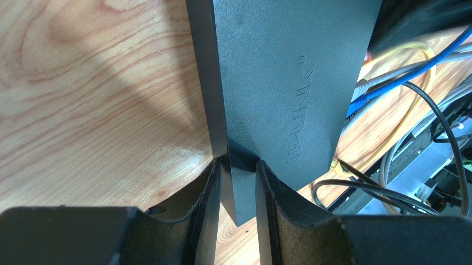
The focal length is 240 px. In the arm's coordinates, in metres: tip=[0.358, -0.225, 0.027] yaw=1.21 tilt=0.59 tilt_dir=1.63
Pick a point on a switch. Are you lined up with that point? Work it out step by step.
Switch: at (277, 82)
Spot straight below the gripper: (238, 165)
Offset right in the picture ≈ 0.018 m
Offset up in the picture ≈ 0.055 m
Picture right, in the arm's axes = (cos(yaw), sin(yaw)) = (cos(1.21), sin(1.21)) = (0.353, 0.936)
Picture up, in the arm's axes = (-sin(yaw), cos(yaw)) = (-0.936, 0.353)
Move = offset right * picture right + offset up * picture up = 0.018 * (0.353, 0.936) + 0.055 * (-0.936, 0.353) = (-0.045, 0.036) m
New position = tip + move = (0.358, -0.225) + (-0.045, 0.036) = (0.313, -0.189) m
Length of the move = sqrt((-0.045)^2 + 0.036^2) = 0.058 m
Lined up (within 0.02 m)? 0.058 >= 0.02, so no
